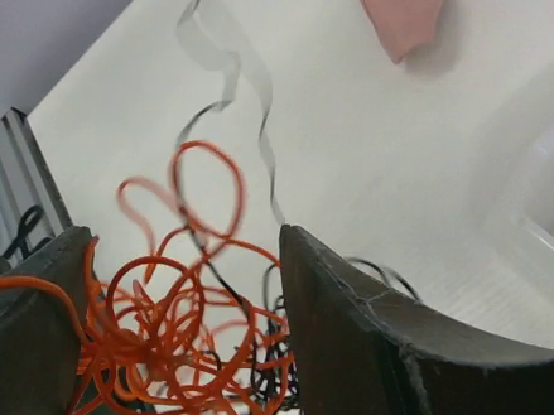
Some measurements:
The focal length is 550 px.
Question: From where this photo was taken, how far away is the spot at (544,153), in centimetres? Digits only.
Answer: 26.6

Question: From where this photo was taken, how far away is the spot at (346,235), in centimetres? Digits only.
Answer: 37.4

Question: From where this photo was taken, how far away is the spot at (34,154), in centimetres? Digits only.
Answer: 56.3

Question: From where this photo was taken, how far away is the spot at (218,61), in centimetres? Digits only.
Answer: 48.2

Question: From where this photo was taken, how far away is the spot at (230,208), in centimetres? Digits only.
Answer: 42.3

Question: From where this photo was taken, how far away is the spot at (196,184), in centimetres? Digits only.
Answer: 44.7

